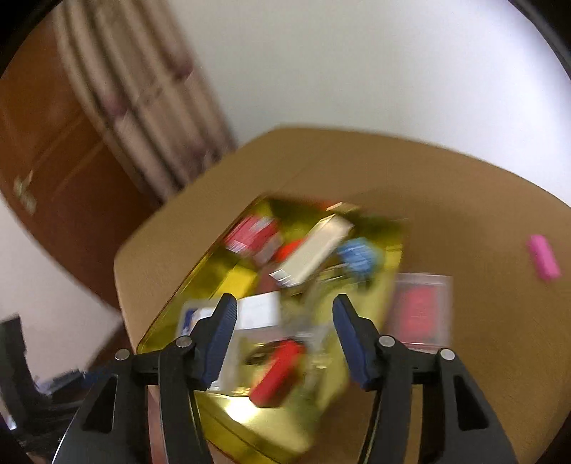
the point at (223, 248)-the pale block at (259, 311) closer to camera - The pale block at (259, 311).
viewer distance to the tin at (221, 418) - 14.0 cm.
the point at (223, 145)/the point at (134, 111) farther from lens - The point at (223, 145).
the point at (378, 370) camera distance - 6.0 cm.
sensor-to-point at (167, 160) distance - 71.4 cm.
the point at (322, 230) depth estimate - 20.0 cm.
the point at (196, 209) camera distance - 39.2 cm.
